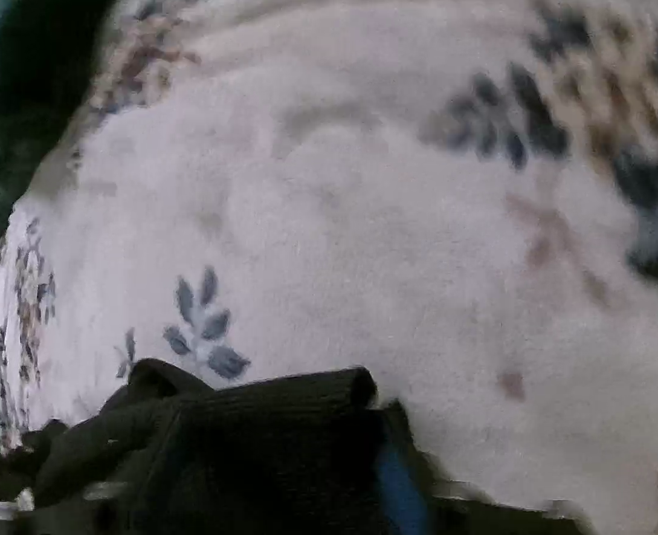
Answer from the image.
Of the surface at column 180, row 17 and the surface at column 54, row 54, the one nearer the lens is the surface at column 180, row 17.
The depth at the surface at column 325, row 445 is 10.2 cm.
Along the camera's viewing axis, the surface at column 92, row 41 is 35.4 cm out.
From the surface at column 112, row 35 to the surface at column 180, row 17 it is 16.8 cm.
The surface at column 96, row 75 appears at a camera distance of 33.2 cm.
The estimated distance from the surface at column 55, row 63 to the surface at column 96, row 75 is 8.1 cm.
